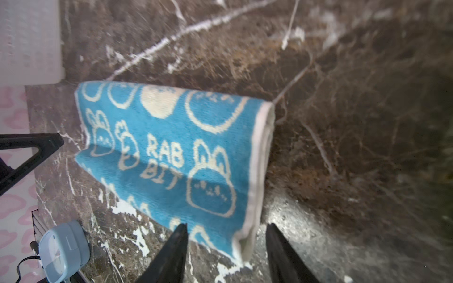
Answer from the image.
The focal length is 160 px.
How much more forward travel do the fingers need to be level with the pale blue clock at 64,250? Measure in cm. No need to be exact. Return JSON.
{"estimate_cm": 12}
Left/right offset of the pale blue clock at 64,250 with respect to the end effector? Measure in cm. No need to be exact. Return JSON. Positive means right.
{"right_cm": -29}
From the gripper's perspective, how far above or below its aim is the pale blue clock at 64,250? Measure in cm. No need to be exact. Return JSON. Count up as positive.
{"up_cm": -21}
